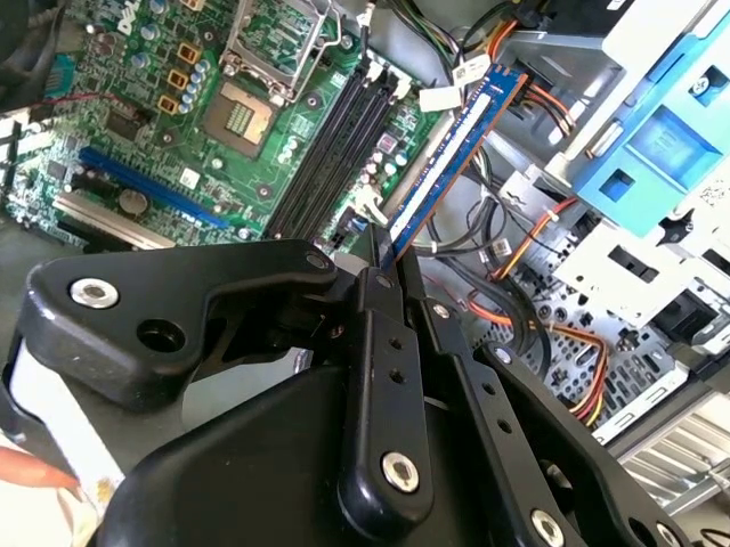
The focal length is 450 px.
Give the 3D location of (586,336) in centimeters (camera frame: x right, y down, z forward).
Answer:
(15.0, 4.3, 30.1)

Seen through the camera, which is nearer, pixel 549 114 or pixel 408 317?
pixel 408 317

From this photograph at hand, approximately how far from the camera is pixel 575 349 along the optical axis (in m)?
0.310

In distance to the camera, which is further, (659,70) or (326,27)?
(326,27)

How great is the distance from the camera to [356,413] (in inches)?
2.80

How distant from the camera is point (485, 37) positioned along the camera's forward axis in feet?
0.897

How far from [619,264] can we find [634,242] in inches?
0.48

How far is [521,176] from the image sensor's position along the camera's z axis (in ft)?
0.954

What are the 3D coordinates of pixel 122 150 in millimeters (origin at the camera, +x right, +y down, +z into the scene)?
(-173, -87, 321)

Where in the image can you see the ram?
(455,154)

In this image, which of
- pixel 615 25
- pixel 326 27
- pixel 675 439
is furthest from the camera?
pixel 675 439

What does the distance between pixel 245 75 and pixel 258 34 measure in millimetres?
27

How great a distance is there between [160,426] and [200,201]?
0.978ft

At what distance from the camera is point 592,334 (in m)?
0.295

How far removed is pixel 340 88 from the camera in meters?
0.303

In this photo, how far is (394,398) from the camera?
0.076 meters

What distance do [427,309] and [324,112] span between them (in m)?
0.226

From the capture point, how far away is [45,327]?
2.53 inches
